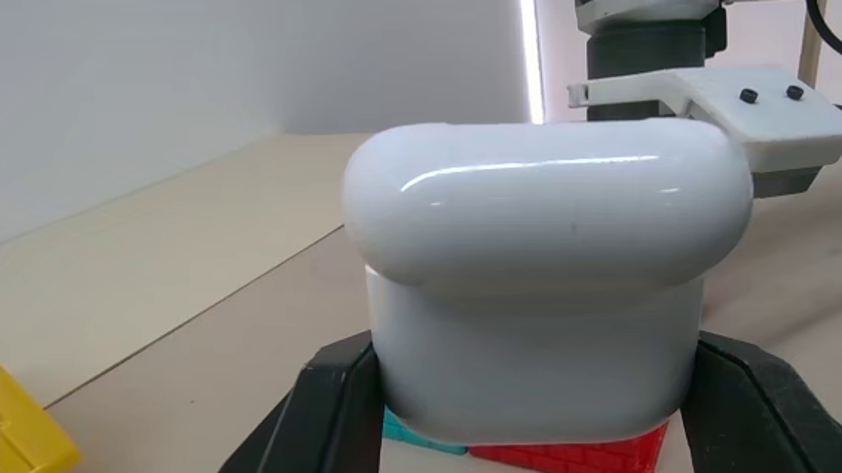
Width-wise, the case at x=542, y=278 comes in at 4.7 cm.
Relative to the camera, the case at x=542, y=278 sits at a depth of 7.3 cm.
